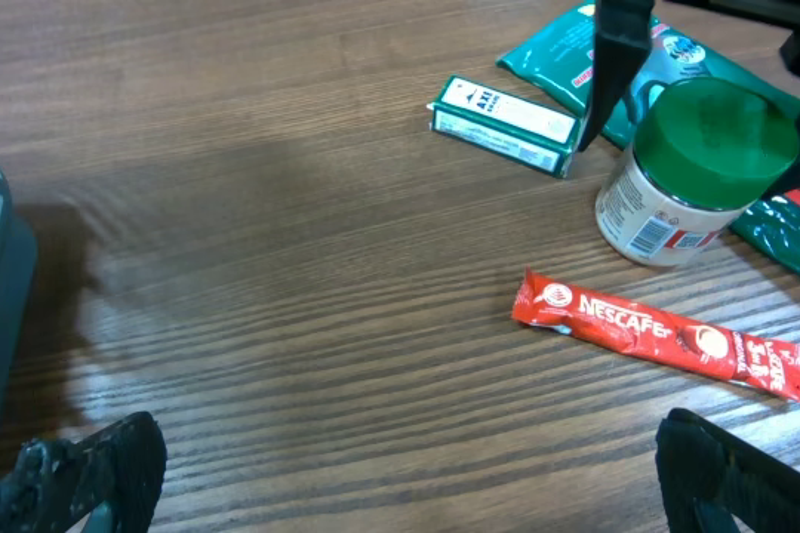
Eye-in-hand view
1. What's the minimum gripper opening that fits around the small box near column 482, row 116?
From the image, the width of the small box near column 482, row 116 is estimated at 3.6 cm.
2. Would you say the lid is wider than 3 cm? Return a boolean.
true
3. The small box near column 482, row 116 — how long is it?
Based on the photo, the length of the small box near column 482, row 116 is estimated at 9.0 cm.
4. how far away is the lid from the camera in this shot
The distance from the camera to the lid is 21.4 cm.
